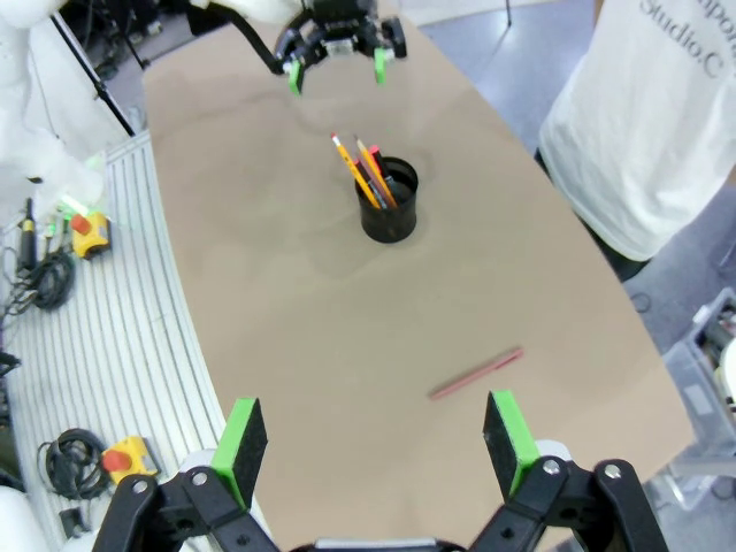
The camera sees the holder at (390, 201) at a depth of 22.6 inches.
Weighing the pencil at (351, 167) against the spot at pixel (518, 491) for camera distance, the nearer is the spot at pixel (518, 491).
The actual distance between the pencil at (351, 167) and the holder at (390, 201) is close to 3.2 inches.
